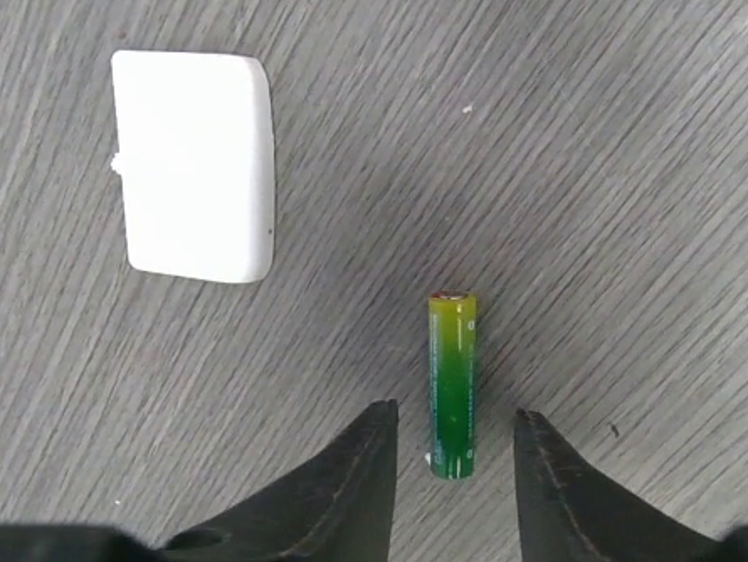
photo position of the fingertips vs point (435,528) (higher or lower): Higher.
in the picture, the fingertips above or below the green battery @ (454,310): Below.
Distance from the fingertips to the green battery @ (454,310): 2.7 centimetres.
